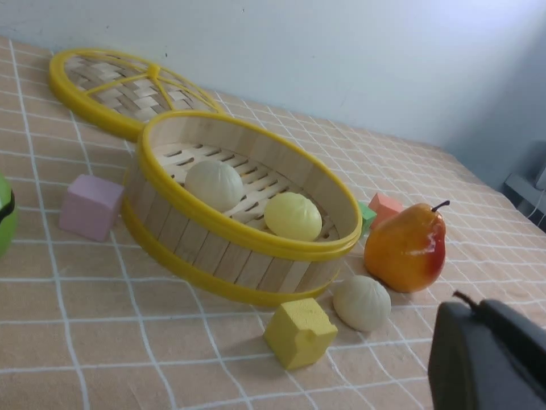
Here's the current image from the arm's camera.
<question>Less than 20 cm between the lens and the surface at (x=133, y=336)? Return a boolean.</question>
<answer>false</answer>
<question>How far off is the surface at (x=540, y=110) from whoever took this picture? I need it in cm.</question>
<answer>124.4 cm</answer>
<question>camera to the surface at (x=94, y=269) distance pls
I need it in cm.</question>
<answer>37.1 cm</answer>
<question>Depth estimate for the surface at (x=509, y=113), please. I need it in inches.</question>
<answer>47.3 in</answer>
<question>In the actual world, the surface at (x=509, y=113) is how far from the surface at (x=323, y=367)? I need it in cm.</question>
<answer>101.2 cm</answer>
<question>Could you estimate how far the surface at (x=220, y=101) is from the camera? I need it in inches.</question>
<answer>31.3 in</answer>
